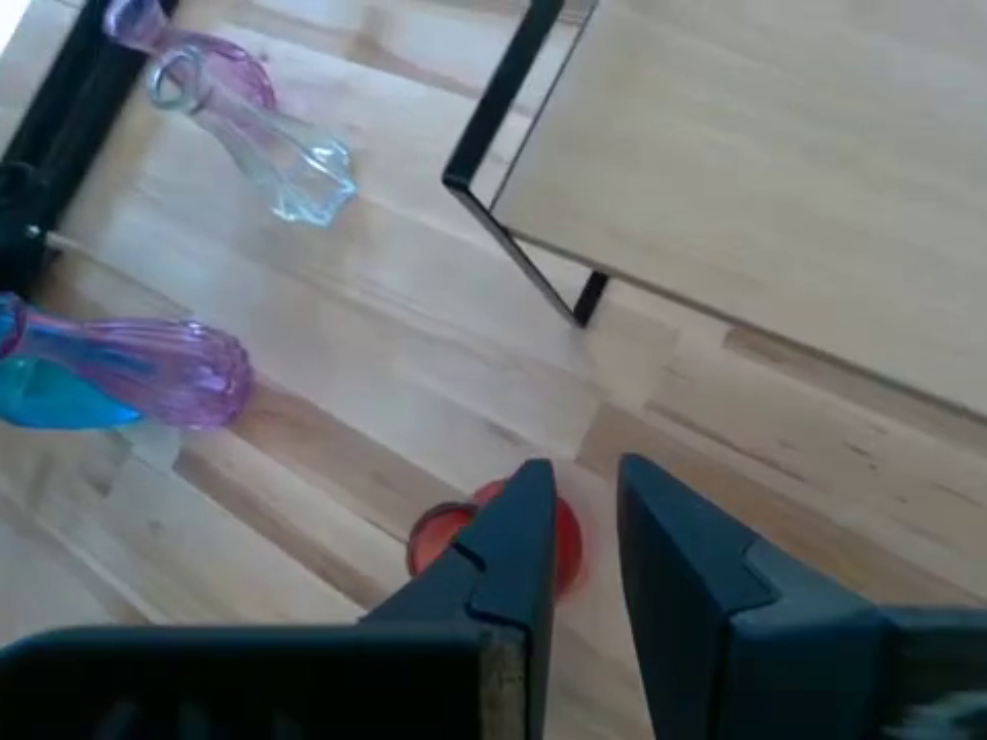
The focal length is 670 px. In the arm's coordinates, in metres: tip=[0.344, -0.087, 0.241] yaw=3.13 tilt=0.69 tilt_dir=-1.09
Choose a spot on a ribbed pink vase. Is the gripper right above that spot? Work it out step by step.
Ribbed pink vase: at (167, 366)
Spot straight below the gripper: (727, 518)
Error right in the picture ≈ -0.313 m
Error up in the picture ≈ 0.090 m
Picture right, in the arm's axes = (cos(yaw), sin(yaw)) = (cos(3.13), sin(3.13)) = (-1.000, 0.012)
Picture up, in the arm's axes = (-sin(yaw), cos(yaw)) = (-0.012, -1.000)
Move = error right · picture right + error up · picture up = -0.313 · (-1.000, 0.012) + 0.090 · (-0.012, -1.000) = (0.312, -0.094) m
Goal = tip + move = (0.344, -0.087) + (0.312, -0.094) = (0.656, -0.181) m
Distance to move = √(0.312² + (-0.094)²) = 0.326 m
Lined up (within 0.02 m)? 0.326 ≥ 0.02, so no
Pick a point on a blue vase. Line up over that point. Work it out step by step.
Blue vase: at (25, 389)
Spot straight below the gripper: (727, 518)
Error right in the picture ≈ -0.376 m
Error up in the picture ≈ 0.073 m
Picture right, in the arm's axes = (cos(yaw), sin(yaw)) = (cos(3.13), sin(3.13)) = (-1.000, 0.012)
Picture up, in the arm's axes = (-sin(yaw), cos(yaw)) = (-0.012, -1.000)
Move = error right · picture right + error up · picture up = -0.376 · (-1.000, 0.012) + 0.073 · (-0.012, -1.000) = (0.375, -0.078) m
Goal = tip + move = (0.344, -0.087) + (0.375, -0.078) = (0.719, -0.165) m
Distance to move = √(0.375² + (-0.078)²) = 0.383 m
Lined up already (within 0.02 m)? 0.383 ≥ 0.02, so no
